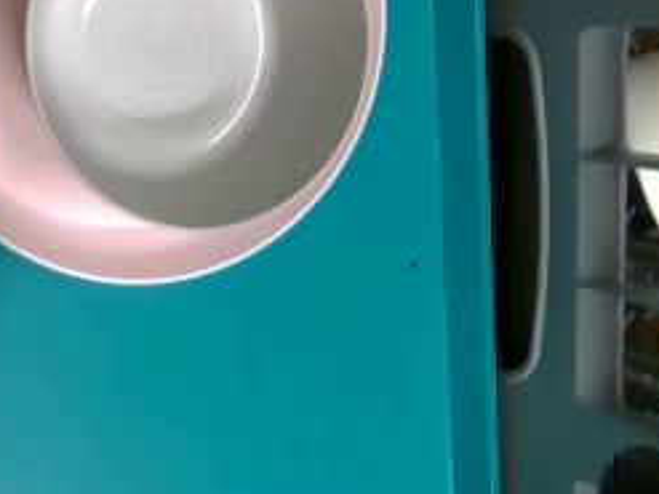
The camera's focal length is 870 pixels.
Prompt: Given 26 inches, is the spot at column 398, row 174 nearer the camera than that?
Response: Yes

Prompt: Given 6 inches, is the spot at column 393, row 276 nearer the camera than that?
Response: No

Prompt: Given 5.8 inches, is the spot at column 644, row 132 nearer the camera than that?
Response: No

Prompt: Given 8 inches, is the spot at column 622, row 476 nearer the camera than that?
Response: Yes

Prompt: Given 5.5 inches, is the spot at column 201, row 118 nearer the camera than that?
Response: No

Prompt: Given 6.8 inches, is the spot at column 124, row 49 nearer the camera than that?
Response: No

